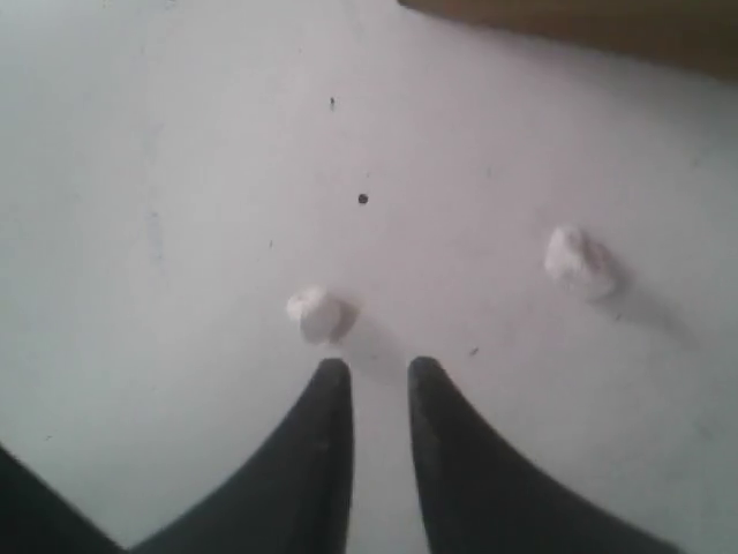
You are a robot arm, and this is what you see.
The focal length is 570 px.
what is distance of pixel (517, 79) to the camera 0.218 meters
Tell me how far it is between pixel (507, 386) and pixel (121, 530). 0.187 meters
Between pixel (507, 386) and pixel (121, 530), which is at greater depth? Pixel (121, 530)
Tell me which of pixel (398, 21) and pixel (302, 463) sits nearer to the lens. Pixel (302, 463)
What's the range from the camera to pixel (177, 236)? 0.259 meters
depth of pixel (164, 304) 0.259 meters
